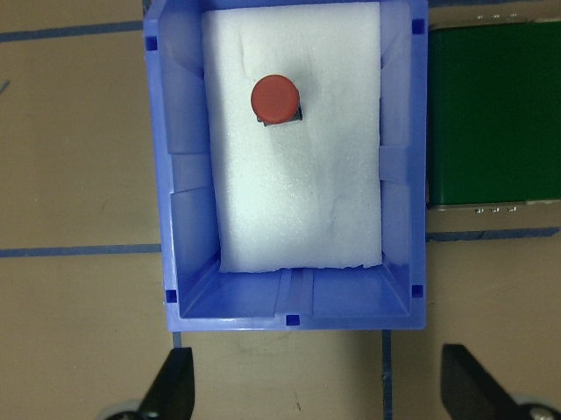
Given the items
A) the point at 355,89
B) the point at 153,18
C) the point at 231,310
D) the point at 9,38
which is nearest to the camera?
the point at 153,18

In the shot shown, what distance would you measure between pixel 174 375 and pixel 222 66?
13.24 inches

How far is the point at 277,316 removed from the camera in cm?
31.6

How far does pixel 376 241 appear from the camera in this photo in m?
0.41

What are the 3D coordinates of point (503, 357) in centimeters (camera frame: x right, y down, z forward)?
(24.4, 16.2, 44.9)

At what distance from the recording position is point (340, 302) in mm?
341

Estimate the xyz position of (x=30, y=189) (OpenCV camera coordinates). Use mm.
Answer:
(-286, -25, 458)

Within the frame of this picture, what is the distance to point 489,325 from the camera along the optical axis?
1.462ft

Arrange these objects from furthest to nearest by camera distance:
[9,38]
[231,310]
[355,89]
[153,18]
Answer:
[9,38], [355,89], [231,310], [153,18]

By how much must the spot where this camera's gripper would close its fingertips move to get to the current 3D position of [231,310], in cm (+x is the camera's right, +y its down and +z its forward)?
(-5.4, 2.4, 17.3)

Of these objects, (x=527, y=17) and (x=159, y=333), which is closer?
(x=527, y=17)

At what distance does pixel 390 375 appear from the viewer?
46.0 cm

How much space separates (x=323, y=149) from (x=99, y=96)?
25.0cm

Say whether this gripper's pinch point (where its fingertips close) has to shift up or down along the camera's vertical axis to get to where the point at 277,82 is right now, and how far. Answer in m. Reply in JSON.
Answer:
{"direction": "up", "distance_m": 0.159}

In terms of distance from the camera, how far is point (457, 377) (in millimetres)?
132

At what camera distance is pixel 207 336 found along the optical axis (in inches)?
18.39

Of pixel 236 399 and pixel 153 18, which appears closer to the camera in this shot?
pixel 153 18

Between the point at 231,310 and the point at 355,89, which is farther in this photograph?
the point at 355,89

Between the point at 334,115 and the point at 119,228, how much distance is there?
10.52 inches

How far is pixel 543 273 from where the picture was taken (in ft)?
1.43

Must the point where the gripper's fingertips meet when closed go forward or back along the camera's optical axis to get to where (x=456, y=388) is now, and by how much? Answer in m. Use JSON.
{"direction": "back", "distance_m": 0.027}

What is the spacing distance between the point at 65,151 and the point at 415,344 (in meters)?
0.44

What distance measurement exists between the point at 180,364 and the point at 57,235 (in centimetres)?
40.1

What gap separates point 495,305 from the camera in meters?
0.44

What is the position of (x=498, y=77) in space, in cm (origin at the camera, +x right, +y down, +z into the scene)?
(18.3, -11.4, 34.5)

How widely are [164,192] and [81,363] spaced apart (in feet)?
0.98

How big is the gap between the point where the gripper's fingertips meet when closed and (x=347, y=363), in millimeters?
328
